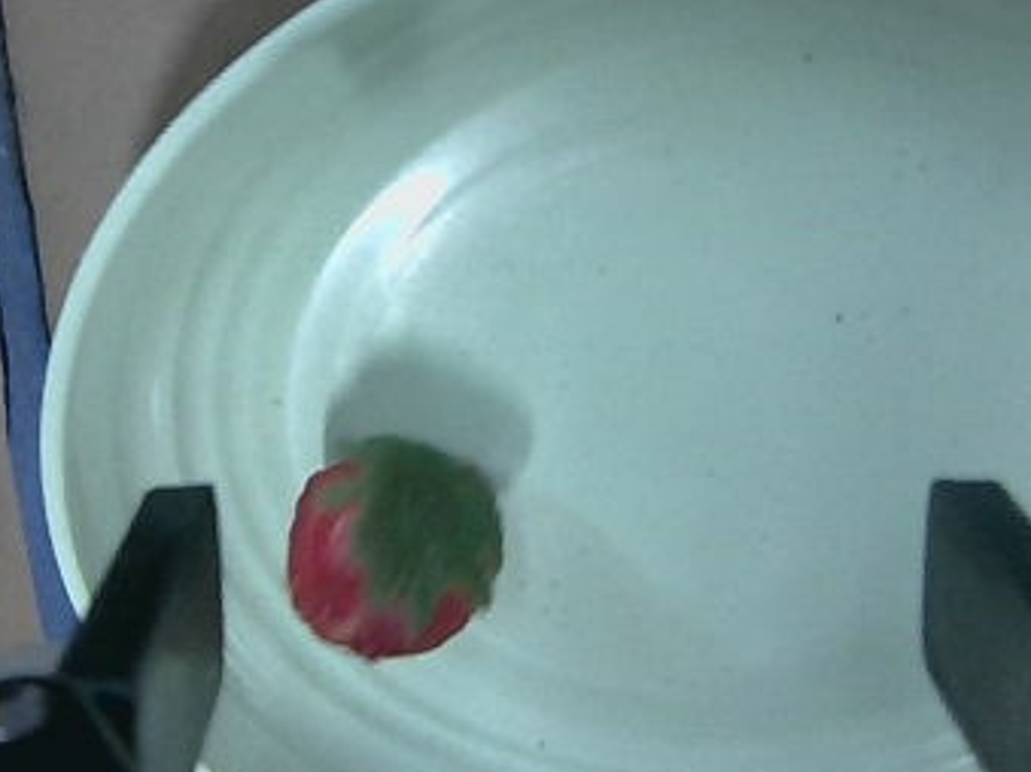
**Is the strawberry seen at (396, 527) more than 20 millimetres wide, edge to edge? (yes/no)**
yes

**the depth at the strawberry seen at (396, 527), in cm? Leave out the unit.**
20.9

